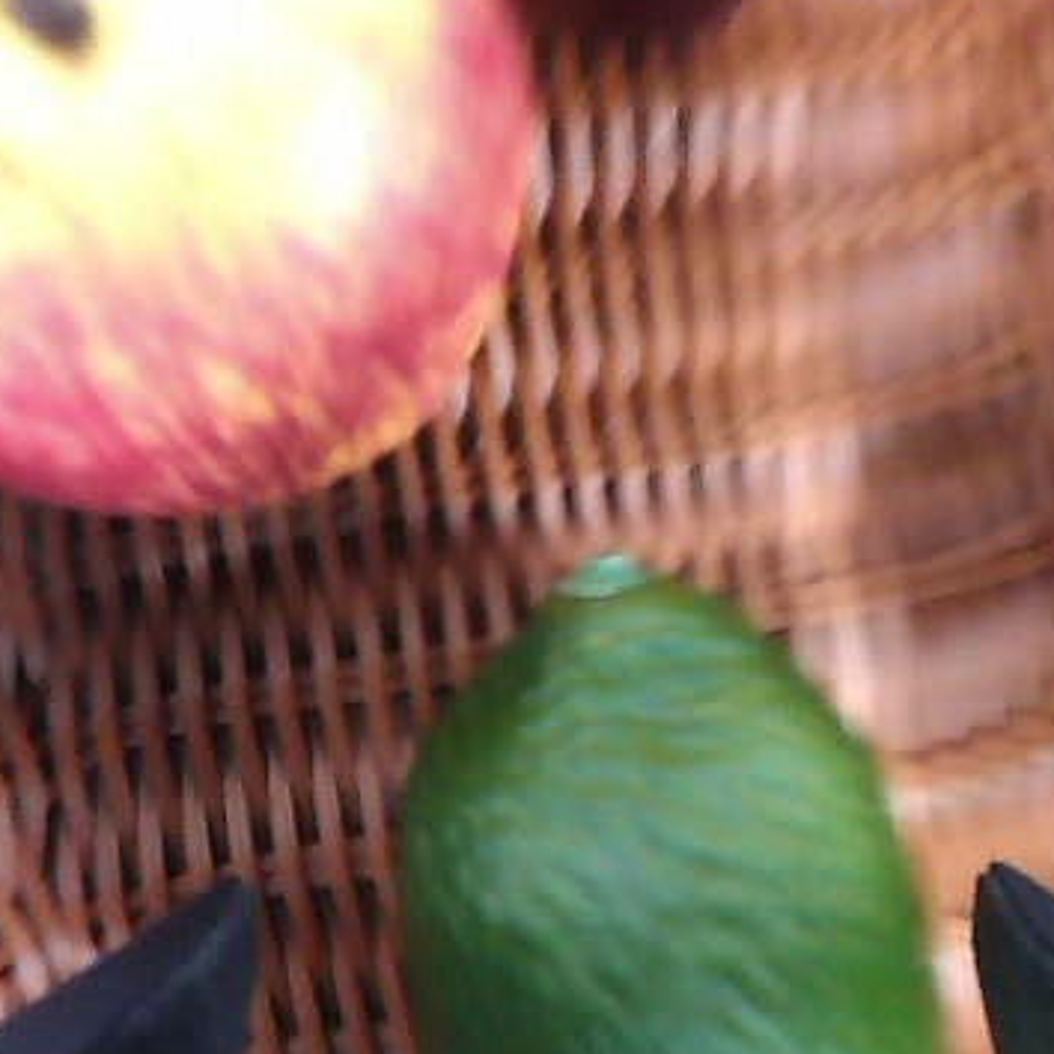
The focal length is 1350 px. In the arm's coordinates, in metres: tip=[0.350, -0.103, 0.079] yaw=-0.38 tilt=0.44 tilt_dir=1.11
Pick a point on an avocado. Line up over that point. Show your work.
Avocado: pixel (674, 957)
Spot straight below the gripper: (631, 910)
Error right in the image ≈ 0.003 m
Error up in the image ≈ -0.003 m
Image right, in the arm's axes = (cos(yaw), sin(yaw)) = (cos(-0.38), sin(-0.38)) = (0.929, -0.371)
Image up, in the arm's axes = (-sin(yaw), cos(yaw)) = (0.371, 0.929)
Move = error right × image right + error up × image up = 0.003 × (0.929, -0.371) + (-0.003) × (0.371, 0.929) = (0.002, -0.004) m
Target = tip + move = (0.350, -0.103) + (0.002, -0.004) = (0.352, -0.107) m
Distance to move = √(0.002² + (-0.004)²) = 0.004 m
Lined up before moving (within 0.02 m)? 0.004 < 0.02, so yes
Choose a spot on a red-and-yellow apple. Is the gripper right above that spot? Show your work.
Red-and-yellow apple: pixel (66, 168)
Spot straight below the gripper: (631, 910)
Error right in the image ≈ -0.043 m
Error up in the image ≈ 0.059 m
Image right, in the arm's axes = (cos(yaw), sin(yaw)) = (cos(-0.38), sin(-0.38)) = (0.929, -0.371)
Image up, in the arm's axes = (-sin(yaw), cos(yaw)) = (0.371, 0.929)
Move = error right × image right + error up × image up = -0.043 × (0.929, -0.371) + 0.059 × (0.371, 0.929) = (-0.018, 0.071) m
Target = tip + move = (0.350, -0.103) + (-0.018, 0.071) = (0.332, -0.032) m
Distance to move = √((-0.018)² + 0.071²) = 0.073 m
Lined up (within 0.02 m)? 0.073 ≥ 0.02, so no
